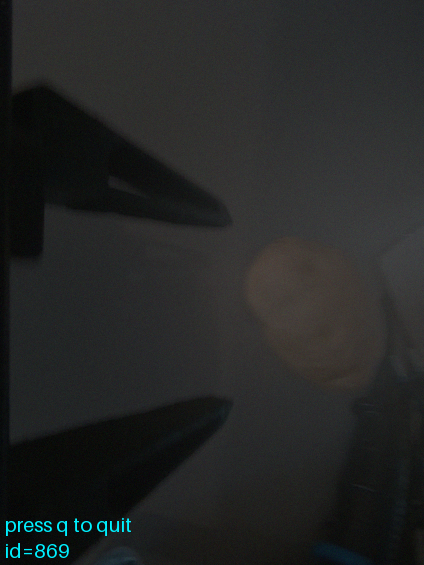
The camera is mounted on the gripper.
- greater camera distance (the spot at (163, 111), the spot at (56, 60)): The spot at (163, 111).
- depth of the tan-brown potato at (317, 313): 0.181 metres.
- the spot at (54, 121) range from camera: 0.062 metres.
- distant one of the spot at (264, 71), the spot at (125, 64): The spot at (264, 71).
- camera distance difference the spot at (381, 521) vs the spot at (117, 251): 0.037 metres.
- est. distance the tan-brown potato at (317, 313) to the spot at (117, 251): 0.098 metres.
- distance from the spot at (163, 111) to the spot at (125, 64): 0.028 metres.
